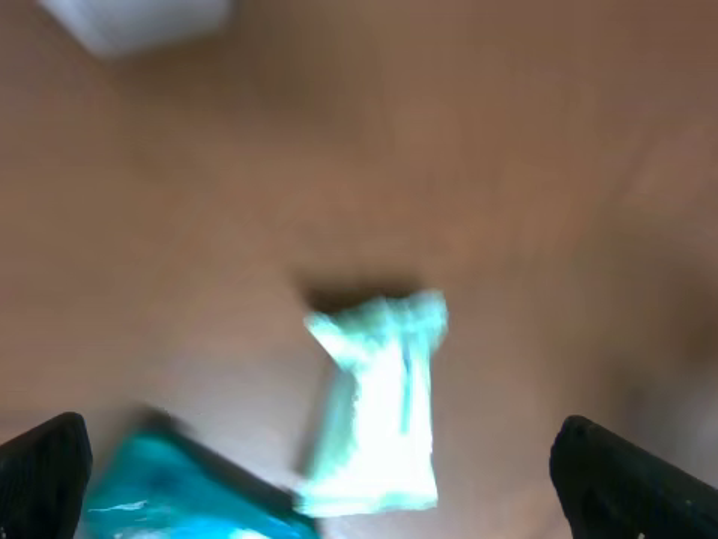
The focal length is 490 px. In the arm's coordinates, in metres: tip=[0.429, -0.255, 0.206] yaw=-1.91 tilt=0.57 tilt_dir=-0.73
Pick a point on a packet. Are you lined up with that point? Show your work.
Packet: pixel (382, 397)
Where the gripper would land: (234, 347)
Gap right in the picture ~ 0.080 m
Gap up in the picture ~ -0.026 m
Picture right, in the arm's axes = (cos(yaw), sin(yaw)) = (cos(-1.91), sin(-1.91)) = (-0.333, -0.943)
Picture up, in the arm's axes = (-sin(yaw), cos(yaw)) = (0.943, -0.333)
Move = gap right * picture right + gap up * picture up = 0.080 * (-0.333, -0.943) + (-0.026) * (0.943, -0.333) = (-0.051, -0.067) m
Goal = tip + move = (0.429, -0.255) + (-0.051, -0.067) = (0.378, -0.322) m
Distance to move = sqrt((-0.051)**2 + (-0.067)**2) = 0.084 m
Lined up (within 0.02 m)? 0.084 >= 0.02, so no
